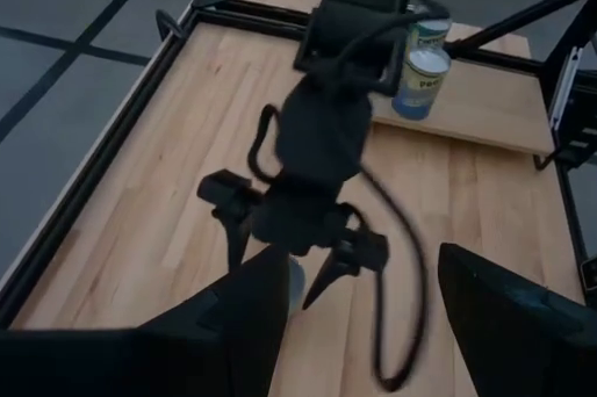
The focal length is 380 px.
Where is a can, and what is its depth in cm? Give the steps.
Position in the image: (426, 65)
Endpoints: (403, 115), (434, 47)
Size in the image = sqrt((434 - 403)^2 + (115 - 47)^2) = 75 px
Physical size ≈ 11.2 cm
Depth = focal length * physical size / size in the image = 380 * 11.2 / 75 = 56.7 cm
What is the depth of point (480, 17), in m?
2.46
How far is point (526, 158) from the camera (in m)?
0.68
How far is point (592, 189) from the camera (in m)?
1.81
